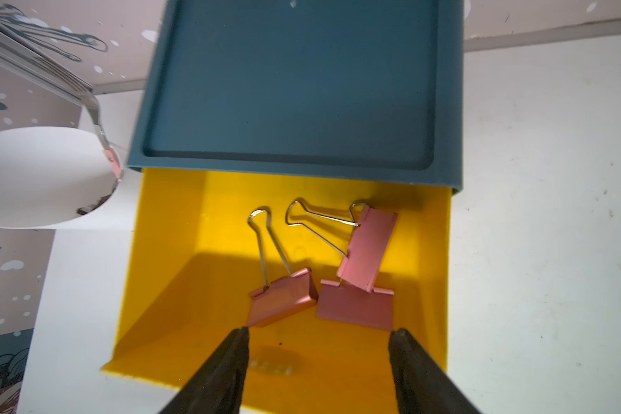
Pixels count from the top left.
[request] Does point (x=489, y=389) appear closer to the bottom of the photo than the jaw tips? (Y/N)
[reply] Y
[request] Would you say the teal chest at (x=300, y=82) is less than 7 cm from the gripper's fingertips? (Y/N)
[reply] N
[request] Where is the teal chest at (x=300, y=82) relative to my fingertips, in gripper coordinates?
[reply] left: 1.1 cm, up: 8.7 cm, forward: 8.1 cm
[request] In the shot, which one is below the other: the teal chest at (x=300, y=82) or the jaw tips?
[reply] the jaw tips
